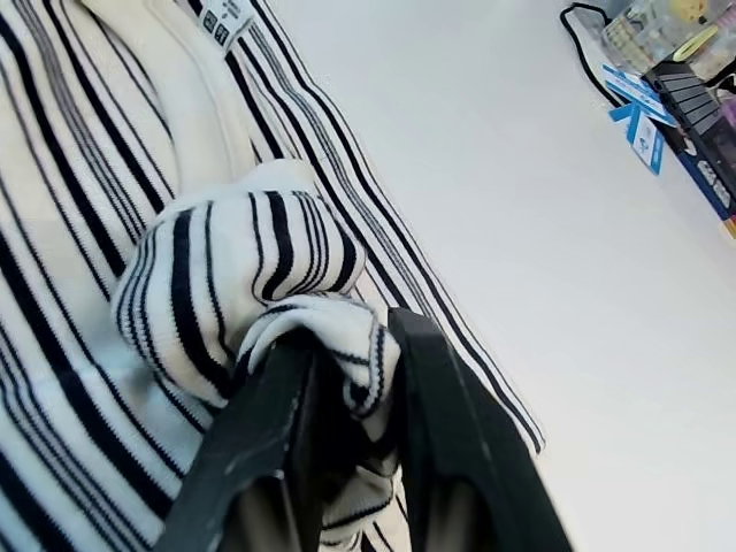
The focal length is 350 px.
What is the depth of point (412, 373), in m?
0.062
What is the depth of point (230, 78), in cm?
14.7
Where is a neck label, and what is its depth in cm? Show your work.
Position in the image: (230, 17)
Endpoints: (201, 27), (247, 27)
Size in the image = 247 - 201 = 46 px
Real size: about 2.1 cm
Distance from the camera = focal length * real size / size in the image = 350 * 2.1 / 46 = 16.0 cm
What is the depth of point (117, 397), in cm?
8.0
